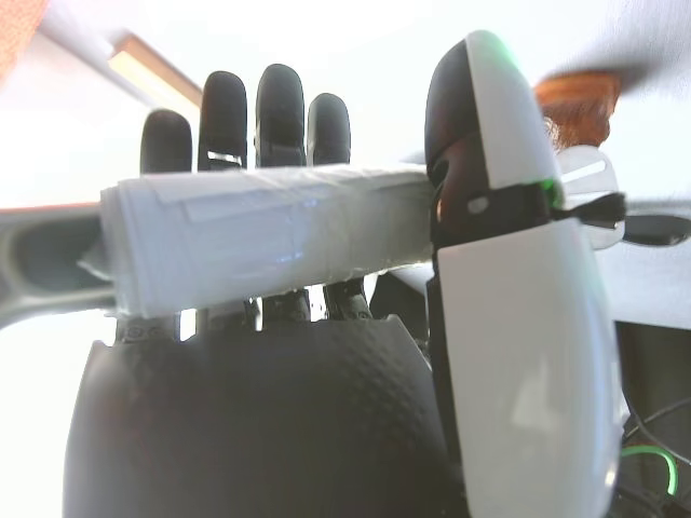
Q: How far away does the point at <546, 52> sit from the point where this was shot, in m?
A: Around 0.169 meters.
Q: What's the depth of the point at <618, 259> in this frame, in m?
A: Around 0.362 meters.
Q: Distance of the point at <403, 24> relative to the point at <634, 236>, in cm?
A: Around 23.3 centimeters.
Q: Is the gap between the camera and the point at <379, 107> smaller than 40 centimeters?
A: Yes.
